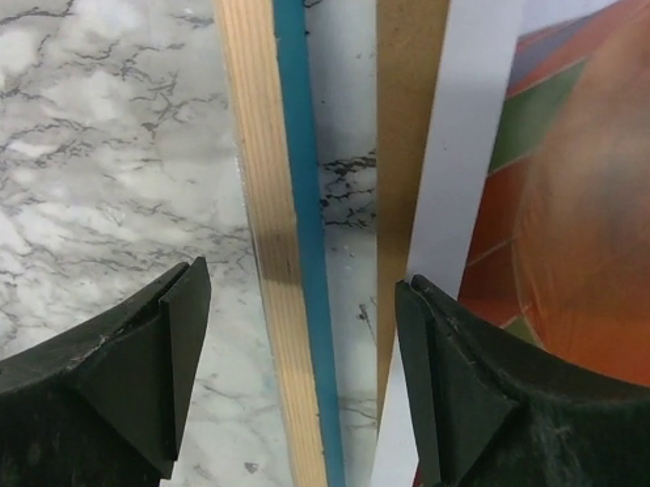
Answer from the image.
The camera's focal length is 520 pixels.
I'd like the distance from the camera to pixel <219, 361>. Spell it out.
=> Two hundred sixteen millimetres.
Would you say pixel <558, 186> sits under 260 millimetres away from the camera?
=> Yes.
In this image, which is closer: pixel <291, 283> or pixel <257, 338>?
=> Pixel <291, 283>.
What distance separates pixel <38, 326> from the camera? Spell it out.
=> Two hundred forty-four millimetres.
Work out how far pixel <281, 327> is from the camera's viewpoint. Spell it out.
=> One hundred sixty-three millimetres.
